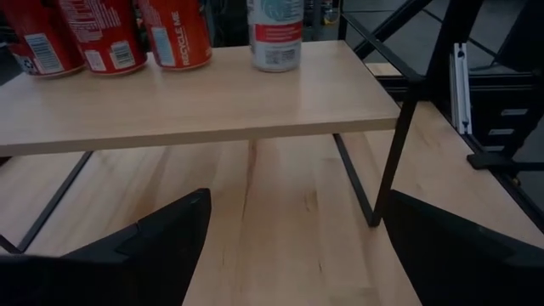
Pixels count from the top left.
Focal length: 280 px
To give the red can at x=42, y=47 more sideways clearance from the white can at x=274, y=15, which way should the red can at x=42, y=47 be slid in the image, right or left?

Left

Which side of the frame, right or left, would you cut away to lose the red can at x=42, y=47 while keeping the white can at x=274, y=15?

Left

